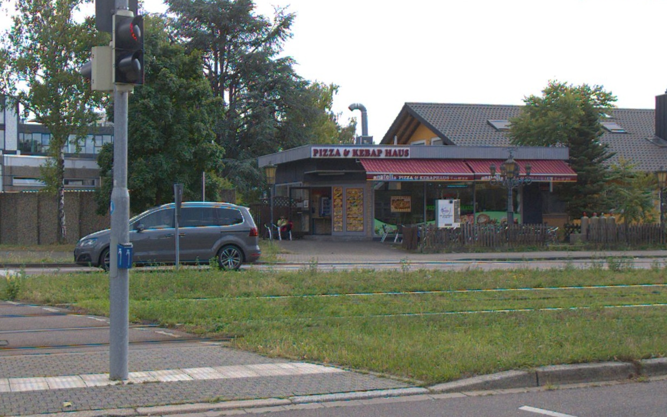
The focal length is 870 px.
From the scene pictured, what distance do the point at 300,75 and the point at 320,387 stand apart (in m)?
57.5

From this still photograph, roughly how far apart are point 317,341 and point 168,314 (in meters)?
3.73

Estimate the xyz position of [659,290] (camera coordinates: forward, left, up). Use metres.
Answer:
(16.56, -5.98, -1.43)

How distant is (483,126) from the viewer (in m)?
48.5

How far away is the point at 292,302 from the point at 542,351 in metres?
5.47

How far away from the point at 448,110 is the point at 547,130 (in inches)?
431

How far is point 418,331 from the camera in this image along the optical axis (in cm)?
997

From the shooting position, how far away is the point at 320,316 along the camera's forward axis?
38.3 ft

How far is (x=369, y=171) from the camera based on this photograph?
36.1m

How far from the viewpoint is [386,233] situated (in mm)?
38289

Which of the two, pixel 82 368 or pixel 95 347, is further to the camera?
pixel 95 347

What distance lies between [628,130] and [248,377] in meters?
47.3

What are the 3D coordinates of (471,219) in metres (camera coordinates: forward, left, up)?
(39.48, -6.10, -0.47)

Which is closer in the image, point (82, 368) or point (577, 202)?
point (82, 368)

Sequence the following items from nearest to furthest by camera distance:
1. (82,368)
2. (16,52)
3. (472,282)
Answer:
(82,368) < (472,282) < (16,52)

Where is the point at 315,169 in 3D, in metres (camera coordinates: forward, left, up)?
(38.23, 0.80, 1.61)

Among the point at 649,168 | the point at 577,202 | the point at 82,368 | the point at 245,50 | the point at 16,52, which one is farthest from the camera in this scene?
the point at 245,50

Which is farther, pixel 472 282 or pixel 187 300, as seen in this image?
pixel 472 282

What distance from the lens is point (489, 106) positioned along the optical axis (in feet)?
171

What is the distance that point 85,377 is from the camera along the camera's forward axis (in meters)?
7.40

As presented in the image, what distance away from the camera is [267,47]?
220 feet

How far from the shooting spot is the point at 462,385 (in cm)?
723

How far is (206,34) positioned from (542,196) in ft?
98.5
